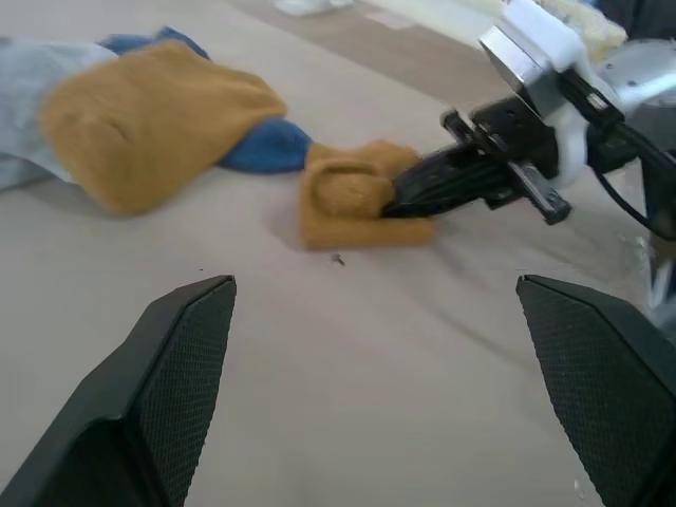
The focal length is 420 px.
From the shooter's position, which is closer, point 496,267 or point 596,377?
point 596,377

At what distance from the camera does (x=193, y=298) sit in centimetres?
8.1

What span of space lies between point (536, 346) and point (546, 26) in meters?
0.145

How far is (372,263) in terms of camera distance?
22.4cm

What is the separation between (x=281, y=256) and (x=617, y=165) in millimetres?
198

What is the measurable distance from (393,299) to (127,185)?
0.145m

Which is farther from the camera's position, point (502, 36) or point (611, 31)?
point (611, 31)

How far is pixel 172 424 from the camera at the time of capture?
67 millimetres

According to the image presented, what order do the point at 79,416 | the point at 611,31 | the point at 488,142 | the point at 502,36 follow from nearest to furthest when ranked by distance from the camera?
1. the point at 79,416
2. the point at 502,36
3. the point at 488,142
4. the point at 611,31

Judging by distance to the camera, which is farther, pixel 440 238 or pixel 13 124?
pixel 440 238

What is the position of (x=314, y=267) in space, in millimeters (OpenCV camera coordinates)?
(-13, 6, 212)

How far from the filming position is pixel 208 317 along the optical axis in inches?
3.28

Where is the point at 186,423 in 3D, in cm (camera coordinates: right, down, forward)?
(-2.7, 2.9, 7.2)

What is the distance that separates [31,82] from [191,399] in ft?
0.699

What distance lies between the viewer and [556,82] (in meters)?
0.176

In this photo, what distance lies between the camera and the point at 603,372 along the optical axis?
0.071 m

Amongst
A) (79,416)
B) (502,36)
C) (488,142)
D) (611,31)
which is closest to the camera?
(79,416)

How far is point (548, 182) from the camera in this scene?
8.39 inches

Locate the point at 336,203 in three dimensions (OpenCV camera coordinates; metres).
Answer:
(-0.002, -0.028, 0.226)

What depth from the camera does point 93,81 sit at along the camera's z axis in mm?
209

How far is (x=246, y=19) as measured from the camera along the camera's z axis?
480 mm

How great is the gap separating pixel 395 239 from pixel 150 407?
0.189 metres

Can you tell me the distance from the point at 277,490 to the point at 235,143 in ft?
0.646
